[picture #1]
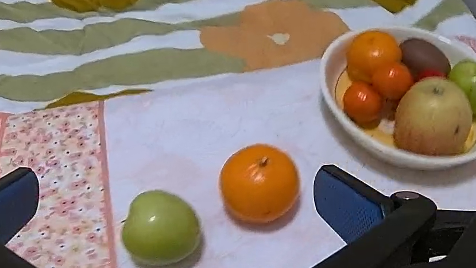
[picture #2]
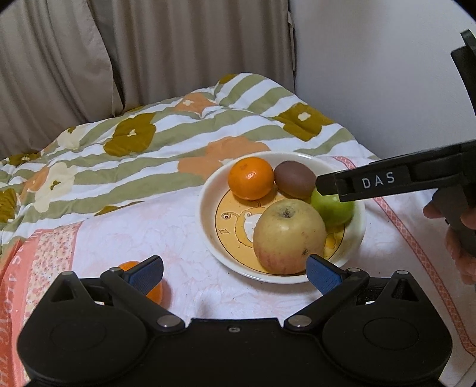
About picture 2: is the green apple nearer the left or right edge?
Right.

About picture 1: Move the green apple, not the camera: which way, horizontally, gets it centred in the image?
Right.

